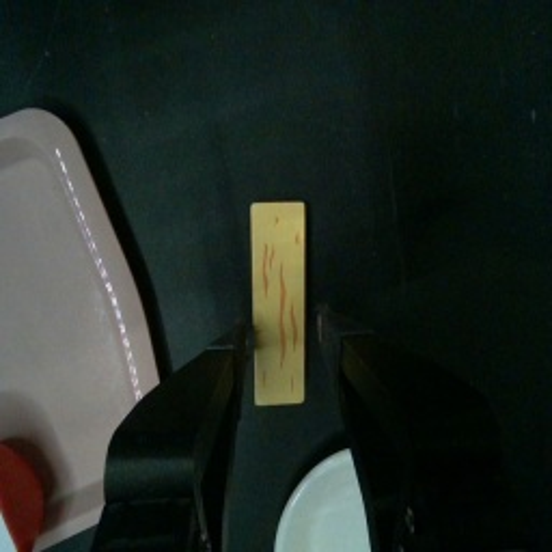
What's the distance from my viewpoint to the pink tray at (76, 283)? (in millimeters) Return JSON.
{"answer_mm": 173}
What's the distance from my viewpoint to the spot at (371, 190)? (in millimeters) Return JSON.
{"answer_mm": 176}
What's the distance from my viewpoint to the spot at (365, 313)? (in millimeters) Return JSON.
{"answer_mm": 186}
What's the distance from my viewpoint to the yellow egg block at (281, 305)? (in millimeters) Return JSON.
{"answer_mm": 171}
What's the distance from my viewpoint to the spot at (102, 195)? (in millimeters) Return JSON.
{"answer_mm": 171}
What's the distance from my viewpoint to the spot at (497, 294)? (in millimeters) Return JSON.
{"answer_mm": 187}
